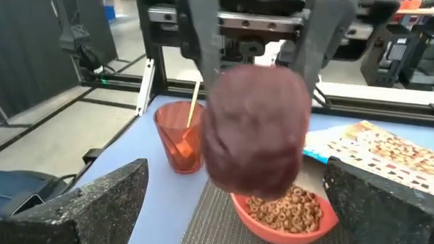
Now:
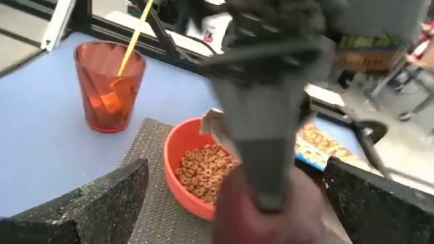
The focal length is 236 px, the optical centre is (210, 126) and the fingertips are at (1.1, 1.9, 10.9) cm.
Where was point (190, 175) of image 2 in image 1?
[259, 203]
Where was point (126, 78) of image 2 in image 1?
[193, 128]
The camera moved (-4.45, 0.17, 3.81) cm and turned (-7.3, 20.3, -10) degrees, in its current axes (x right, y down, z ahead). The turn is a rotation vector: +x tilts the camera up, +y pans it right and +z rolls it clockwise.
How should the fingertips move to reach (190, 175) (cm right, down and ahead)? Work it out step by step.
In image 1: (259, 203)
Lens distortion: small
Without the rotation = (259, 203) rotated by (7.3, -20.3, 10) degrees = (163, 171)
Shift in x = 163 - 190 = -27 px
Pixels from centre = 163 - 210 = -47 px
Depth = (focal length × move right - pixels from centre × move ahead) / shift = (236 × (-4.45) - (-47) × 3.81) / (-27) = (-1050.2 - (-179.07)) / (-27) = -871.13 / (-27) = 32.3 cm
Right of the camera = (x - centre x) × depth / focal length = (190 - 210) × 32.3 / 236 = -2.7 cm
Down from the camera = (y - centre y) × depth / focal length = (175 - 126) × 32.3 / 236 = 6.7 cm
From the fingertips = (right, down, depth) - fingertips = (-2.7, 6.7, 32.3) - (1.1, 1.9, 10.9) = (-3.8, 4.8, 21.4) cm
Is that point where the fingertips would close? no
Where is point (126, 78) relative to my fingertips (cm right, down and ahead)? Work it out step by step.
In image 1: (193, 128)
Lens distortion: small
Without the rotation = (193, 128) rotated by (7.3, -20.3, 10) degrees = (105, 85)
Shift in x = 105 - 126 = -21 px
Pixels from centre = 105 - 210 = -105 px
Depth = (focal length × move right - pixels from centre × move ahead) / shift = (236 × (-4.45) - (-105) × 3.81) / (-21) = (-1050.2 - (-400.05)) / (-21) = -650.15 / (-21) = 31.0 cm
Right of the camera ≈ -11.2 cm
Down from the camera ≈ -6.3 cm
From the fingertips = (right, down, depth) - fingertips = (-11.2, -6.3, 31.0) - (1.1, 1.9, 10.9) = (-12.3, -8.2, 20.1) cm
Is that point where the fingertips would close? no
